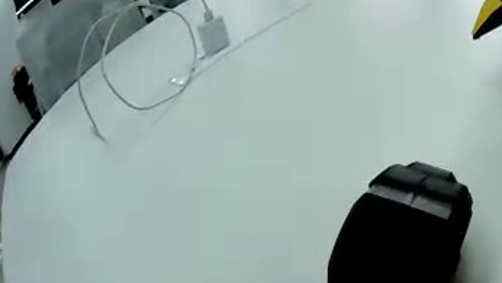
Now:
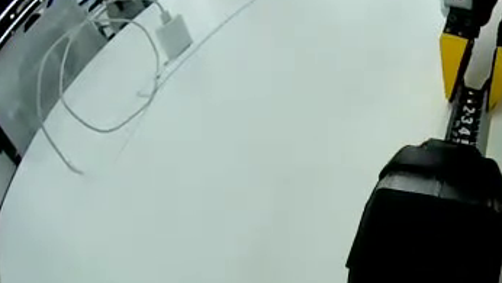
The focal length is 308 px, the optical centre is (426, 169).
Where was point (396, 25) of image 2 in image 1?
[422, 58]
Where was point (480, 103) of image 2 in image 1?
moved
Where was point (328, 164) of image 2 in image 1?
[341, 172]
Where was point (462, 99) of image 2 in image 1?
moved
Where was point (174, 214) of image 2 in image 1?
[194, 191]
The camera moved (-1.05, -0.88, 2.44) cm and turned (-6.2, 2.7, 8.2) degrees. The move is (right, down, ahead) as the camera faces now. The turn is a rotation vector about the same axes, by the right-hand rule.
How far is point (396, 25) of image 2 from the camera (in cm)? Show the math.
Same point in image 1: (422, 58)
Lens distortion: too large to triangulate
Estimated depth ≈ 31.1 cm
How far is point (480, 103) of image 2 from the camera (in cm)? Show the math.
Same point in image 1: it moved, so can't triangulate
Estimated depth ≈ 22.3 cm
